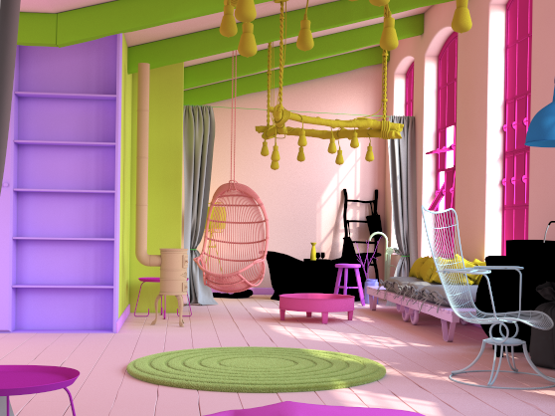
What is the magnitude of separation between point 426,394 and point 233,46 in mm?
5619

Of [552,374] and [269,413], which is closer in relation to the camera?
[269,413]

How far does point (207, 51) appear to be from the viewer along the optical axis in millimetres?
10081

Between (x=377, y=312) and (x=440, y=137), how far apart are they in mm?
2642

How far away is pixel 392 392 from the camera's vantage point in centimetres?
567

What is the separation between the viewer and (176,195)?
10959 millimetres

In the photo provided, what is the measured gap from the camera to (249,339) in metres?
8.32

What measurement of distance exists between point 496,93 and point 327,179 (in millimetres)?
5008

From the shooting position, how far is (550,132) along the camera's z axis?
6159 mm

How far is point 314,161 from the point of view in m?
14.5

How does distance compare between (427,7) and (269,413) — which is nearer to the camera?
(269,413)

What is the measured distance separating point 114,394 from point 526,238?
5.20 meters

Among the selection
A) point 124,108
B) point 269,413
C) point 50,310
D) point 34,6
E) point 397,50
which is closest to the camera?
point 269,413

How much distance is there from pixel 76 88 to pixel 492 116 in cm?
450

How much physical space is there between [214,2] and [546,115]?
10.9 ft

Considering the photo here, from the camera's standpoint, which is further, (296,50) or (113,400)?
(296,50)

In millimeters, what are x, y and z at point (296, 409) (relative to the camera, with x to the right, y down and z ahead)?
(59, 616, 2677)

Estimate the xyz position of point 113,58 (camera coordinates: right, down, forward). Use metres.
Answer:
(-1.65, -1.51, 8.98)

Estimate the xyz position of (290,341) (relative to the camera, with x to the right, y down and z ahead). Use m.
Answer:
(0.13, 1.25, 8.22)

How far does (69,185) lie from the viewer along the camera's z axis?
350 inches

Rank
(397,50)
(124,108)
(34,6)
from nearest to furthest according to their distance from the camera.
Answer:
(34,6) → (124,108) → (397,50)

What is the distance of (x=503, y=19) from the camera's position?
9832 mm

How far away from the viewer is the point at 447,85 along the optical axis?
12.0 metres
